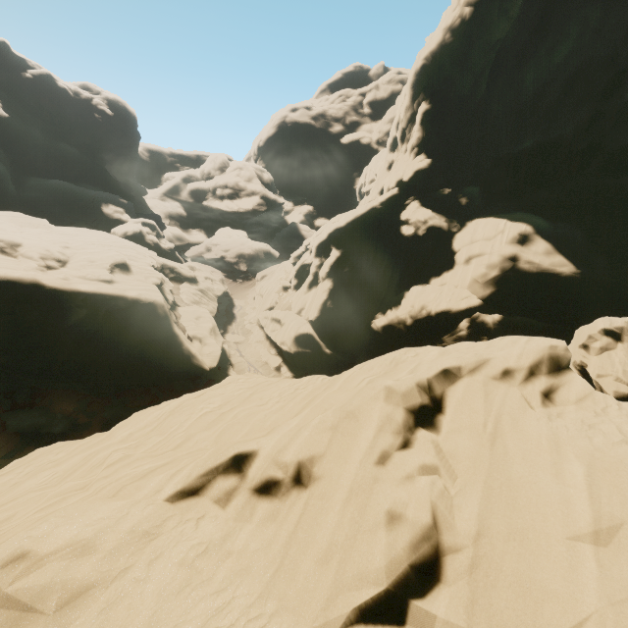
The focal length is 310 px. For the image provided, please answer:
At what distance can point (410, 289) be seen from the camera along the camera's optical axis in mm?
30484

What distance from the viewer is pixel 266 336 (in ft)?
138

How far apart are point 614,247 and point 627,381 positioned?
673 inches

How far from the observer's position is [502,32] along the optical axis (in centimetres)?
3092

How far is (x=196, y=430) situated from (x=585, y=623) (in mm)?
11051

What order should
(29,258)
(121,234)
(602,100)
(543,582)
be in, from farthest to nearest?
(121,234), (602,100), (29,258), (543,582)

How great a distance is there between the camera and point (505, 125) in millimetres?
33781

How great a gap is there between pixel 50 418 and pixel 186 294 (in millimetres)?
20490

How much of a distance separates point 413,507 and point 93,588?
585 centimetres

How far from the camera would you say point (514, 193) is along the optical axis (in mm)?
33906

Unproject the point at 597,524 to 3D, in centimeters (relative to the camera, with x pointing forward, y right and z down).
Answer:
(514, 464, 345)

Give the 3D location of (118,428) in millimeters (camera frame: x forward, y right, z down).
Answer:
(13805, -8606, 5026)

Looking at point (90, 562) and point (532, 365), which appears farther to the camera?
point (532, 365)

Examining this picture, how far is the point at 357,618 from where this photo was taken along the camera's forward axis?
5203mm

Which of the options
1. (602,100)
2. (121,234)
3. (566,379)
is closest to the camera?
(566,379)

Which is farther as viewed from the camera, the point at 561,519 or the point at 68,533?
the point at 68,533

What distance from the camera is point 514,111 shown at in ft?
107

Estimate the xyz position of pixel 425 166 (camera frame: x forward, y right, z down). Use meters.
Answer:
(34.31, 12.17, -16.14)

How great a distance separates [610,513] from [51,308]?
33063 mm

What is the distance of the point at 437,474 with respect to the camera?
659cm

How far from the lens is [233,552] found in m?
6.28

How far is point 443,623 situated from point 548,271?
2830 cm

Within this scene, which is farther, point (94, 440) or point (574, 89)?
point (574, 89)
